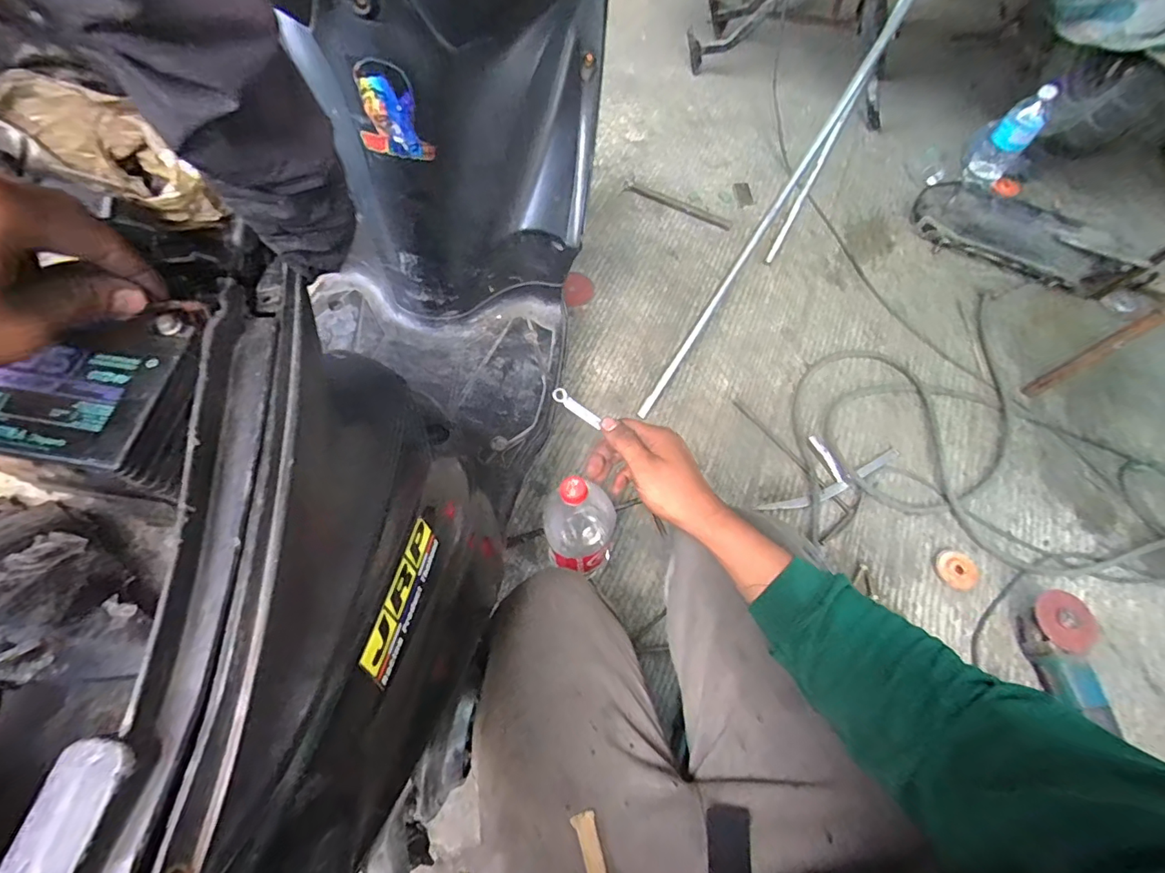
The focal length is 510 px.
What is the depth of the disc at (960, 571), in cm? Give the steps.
Opposite edges: (935, 571), (980, 571)
True size ≈ 7.8 cm
Size in the image = 980 − 935 = 45 px
Depth = focal length × true size ÷ size in the image = 510 × 7.8 ÷ 45 = 88.4 cm
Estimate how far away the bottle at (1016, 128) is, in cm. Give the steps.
Opposite edges: (1049, 83), (969, 182)
True size ≈ 29.7 cm
Size in the image = √((1049 − 969)² + (182 − 83)²) = 127 px
Depth = focal length × true size ÷ size in the image = 510 × 29.7 ÷ 127 = 119.3 cm
